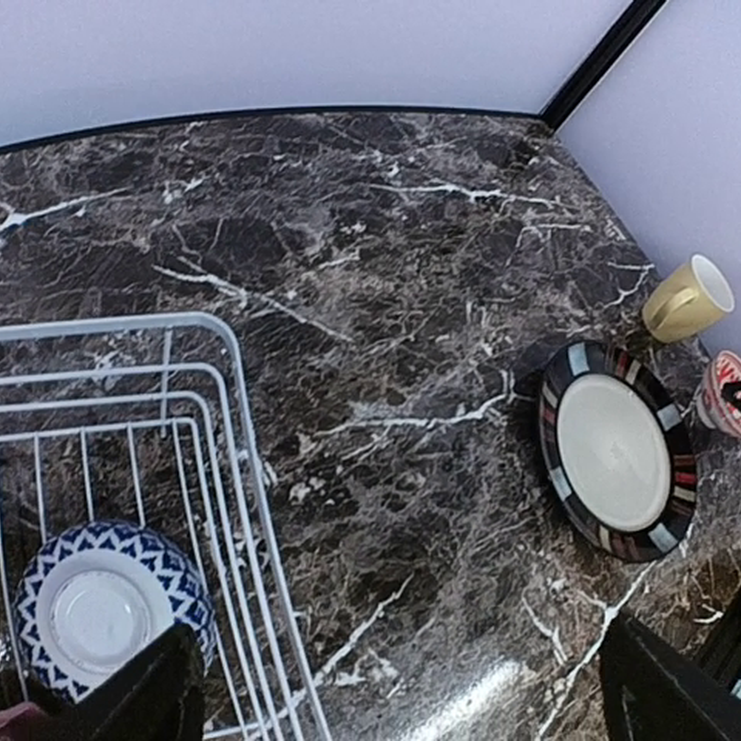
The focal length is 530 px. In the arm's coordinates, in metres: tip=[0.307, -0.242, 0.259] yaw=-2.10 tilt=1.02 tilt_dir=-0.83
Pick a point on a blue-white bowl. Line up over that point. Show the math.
Blue-white bowl: at (102, 610)
Where the gripper would land: (231, 647)
Offset right in the image ≈ -0.073 m
Offset up in the image ≈ 0.008 m
Image right, in the arm's axes = (cos(yaw), sin(yaw)) = (cos(-2.10), sin(-2.10)) = (-0.505, -0.863)
Image up, in the arm's axes = (-sin(yaw), cos(yaw)) = (0.863, -0.505)
Move = offset right × image right + offset up × image up = -0.073 × (-0.505, -0.863) + 0.008 × (0.863, -0.505) = (0.044, 0.059) m
Goal = tip + move = (0.307, -0.242) + (0.044, 0.059) = (0.351, -0.183) m
Distance to move = √(0.044² + 0.059²) = 0.074 m
Lined up before the move (within 0.02 m)? 0.074 ≥ 0.02, so no
